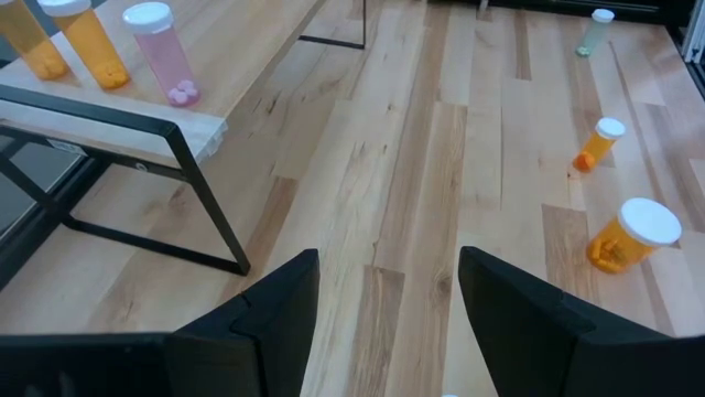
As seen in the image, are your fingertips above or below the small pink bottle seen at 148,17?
Below
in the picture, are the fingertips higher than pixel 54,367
Yes
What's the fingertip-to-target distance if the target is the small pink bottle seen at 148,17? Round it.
~8 inches
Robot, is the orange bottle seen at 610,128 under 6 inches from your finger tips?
No
